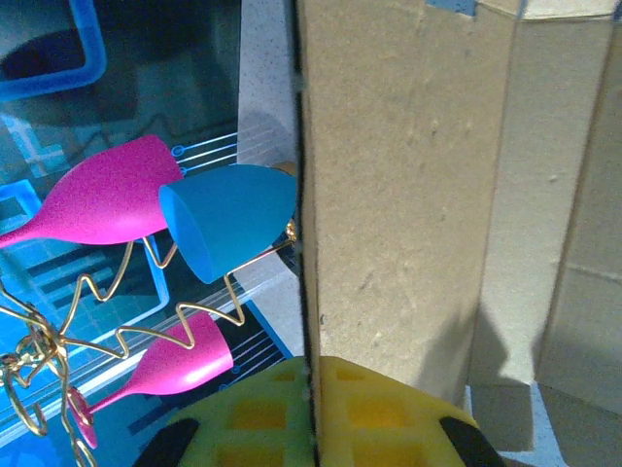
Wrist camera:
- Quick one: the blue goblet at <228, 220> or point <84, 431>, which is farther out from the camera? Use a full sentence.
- Of point <84, 431> and the blue goblet at <228, 220>, the camera is farther from point <84, 431>.
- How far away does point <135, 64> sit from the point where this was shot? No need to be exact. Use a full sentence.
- Seen from the camera, point <135, 64> lies at a depth of 37 cm.
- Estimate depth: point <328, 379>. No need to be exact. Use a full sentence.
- The z-distance from the camera to point <328, 379> is 8 cm.
